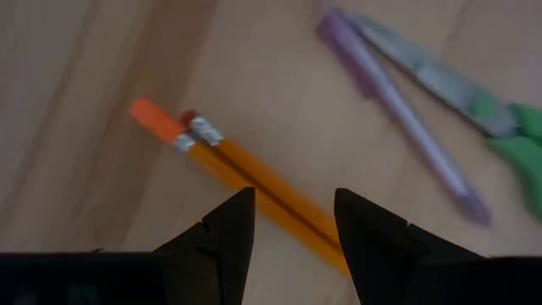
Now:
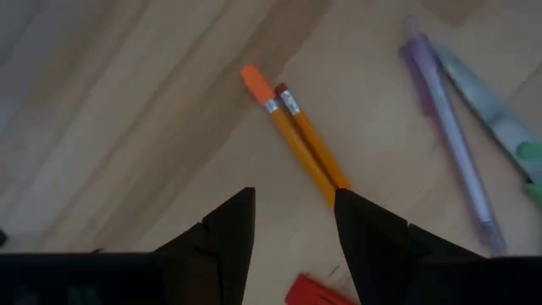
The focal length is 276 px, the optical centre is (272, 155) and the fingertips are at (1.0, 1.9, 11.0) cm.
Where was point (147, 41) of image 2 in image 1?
out of view
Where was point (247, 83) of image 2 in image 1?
[144, 123]
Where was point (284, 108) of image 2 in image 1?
[202, 140]
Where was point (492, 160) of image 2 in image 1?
[448, 125]
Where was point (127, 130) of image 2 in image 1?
out of view
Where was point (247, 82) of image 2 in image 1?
[144, 122]
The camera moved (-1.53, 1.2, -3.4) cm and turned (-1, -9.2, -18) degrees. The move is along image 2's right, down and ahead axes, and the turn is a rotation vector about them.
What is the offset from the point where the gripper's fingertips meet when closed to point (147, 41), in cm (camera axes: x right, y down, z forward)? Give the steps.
In image 1: out of view, so can't triangulate
Estimated depth ~ 16.9 cm
Right of the camera ~ -7.8 cm
Down from the camera ~ -7.1 cm
From the fingertips = (right, down, depth) - fingertips = (-7.8, -7.1, 16.9) - (1.0, 1.9, 11.0) = (-8.8, -9.0, 5.9) cm
Is that point where the fingertips would close? no
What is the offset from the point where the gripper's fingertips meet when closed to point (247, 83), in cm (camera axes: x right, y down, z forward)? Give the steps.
In image 1: (144, 123)
Lens distortion: small
With the camera's turn undone = (144, 123) rotated by (1, 9.2, 18) degrees = (209, 91)
Disparity in x = 209 - 247 = -38 px
Pixels from centre = 209 - 272 = -63 px
Depth = (focal length * move right - pixels from centre * move ahead) / disparity = (276 * (-1.53) - (-63) * (-3.4)) / (-38) = (-422.28 - 214.2) / (-38) = -636.48 / (-38) = 16.7 cm
Right of the camera = (x - centre x) * depth / focal length = (247 - 272) * 16.7 / 276 = -1.5 cm
Down from the camera = (y - centre y) * depth / focal length = (83 - 155) * 16.7 / 276 = -4.4 cm
From the fingertips = (right, down, depth) - fingertips = (-1.5, -4.4, 16.7) - (1.0, 1.9, 11.0) = (-2.5, -6.3, 5.7) cm
Is that point where the fingertips would close? no
